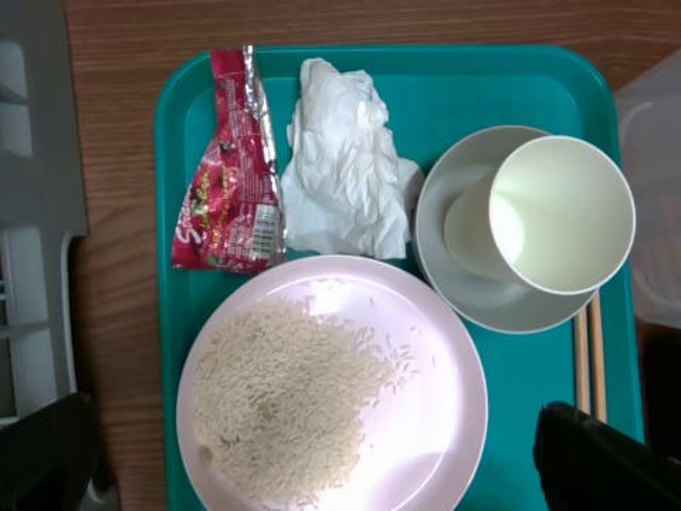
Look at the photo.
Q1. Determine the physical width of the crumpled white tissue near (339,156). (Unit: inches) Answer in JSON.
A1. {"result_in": 3.2}

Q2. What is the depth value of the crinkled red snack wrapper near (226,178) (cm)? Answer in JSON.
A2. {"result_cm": 28.8}

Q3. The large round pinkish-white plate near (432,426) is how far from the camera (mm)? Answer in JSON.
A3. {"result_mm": 294}

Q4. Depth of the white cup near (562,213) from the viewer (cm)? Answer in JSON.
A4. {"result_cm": 25.9}

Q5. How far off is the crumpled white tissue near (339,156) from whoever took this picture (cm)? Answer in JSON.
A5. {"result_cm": 27.7}

